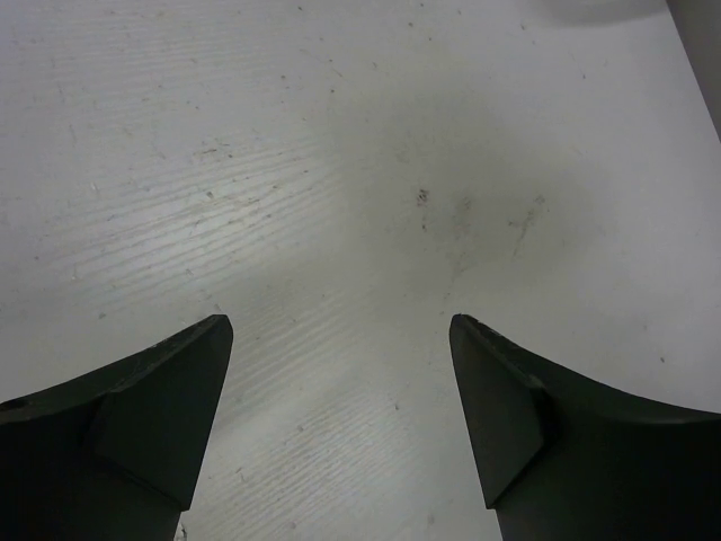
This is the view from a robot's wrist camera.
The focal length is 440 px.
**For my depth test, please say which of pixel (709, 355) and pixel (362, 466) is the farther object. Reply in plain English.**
Between pixel (709, 355) and pixel (362, 466), the one lying at greater depth is pixel (709, 355).

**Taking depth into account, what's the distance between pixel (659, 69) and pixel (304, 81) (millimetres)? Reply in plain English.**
Between pixel (659, 69) and pixel (304, 81), the distance is 360mm.

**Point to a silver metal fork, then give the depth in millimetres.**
I'd need a view that shows the silver metal fork, and this one doesn't.

